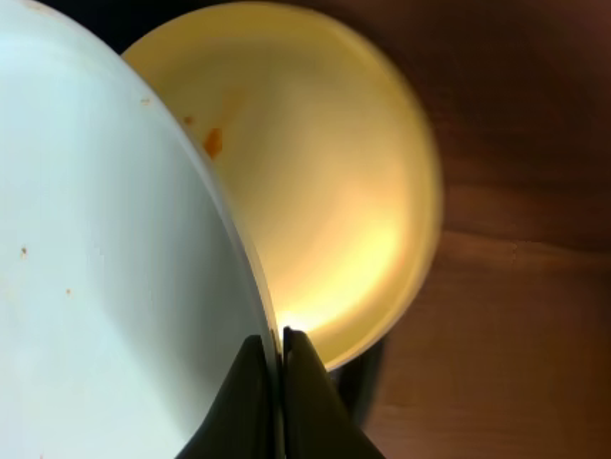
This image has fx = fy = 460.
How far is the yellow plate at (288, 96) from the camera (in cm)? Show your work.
Real size ≈ 18.6 cm
Opposite edges: (227, 4), (404, 310)
Size in pixels = √((404 − 227)² + (310 − 4)²) = 354 px
Distance = focal length × real size ÷ size in pixels = 460 × 18.6 ÷ 354 = 24.2 cm
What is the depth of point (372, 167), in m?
0.25
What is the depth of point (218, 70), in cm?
24.7
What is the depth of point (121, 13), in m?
0.27
